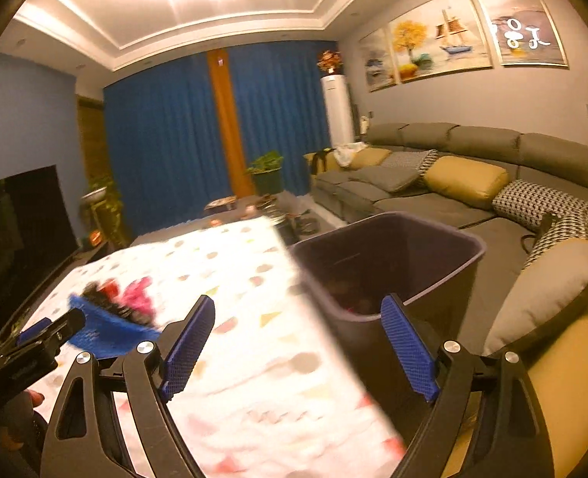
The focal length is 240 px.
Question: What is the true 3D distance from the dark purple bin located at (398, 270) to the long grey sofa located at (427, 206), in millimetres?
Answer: Approximately 1075mm

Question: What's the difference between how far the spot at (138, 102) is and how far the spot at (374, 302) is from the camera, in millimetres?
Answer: Approximately 1941mm

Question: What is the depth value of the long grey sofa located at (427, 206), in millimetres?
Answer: Approximately 1282mm

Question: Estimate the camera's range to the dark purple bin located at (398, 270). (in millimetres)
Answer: Approximately 433mm

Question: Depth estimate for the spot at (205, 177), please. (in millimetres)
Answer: Approximately 3045mm

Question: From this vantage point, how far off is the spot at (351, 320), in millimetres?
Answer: Approximately 202mm

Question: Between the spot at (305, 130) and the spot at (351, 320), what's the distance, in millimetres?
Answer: Approximately 3397mm

